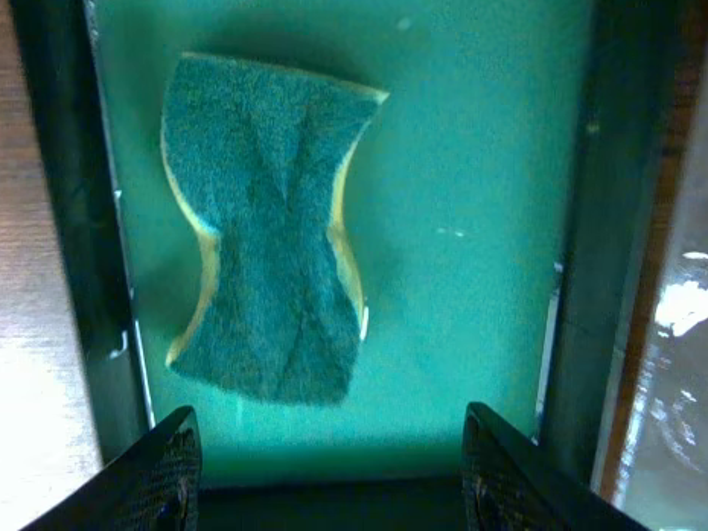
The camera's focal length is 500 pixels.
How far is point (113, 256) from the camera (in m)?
0.182
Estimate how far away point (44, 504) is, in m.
0.229
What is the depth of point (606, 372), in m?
0.180
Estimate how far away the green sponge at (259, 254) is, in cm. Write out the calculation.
True size: about 11.0 cm
Edges: (247, 394), (277, 67)
Size in pixels = sqrt((277 - 247)^2 + (394 - 67)^2) = 328 px
Distance from the camera = focal length * true size / size in pixels = 500 * 11.0 / 328 = 16.8 cm
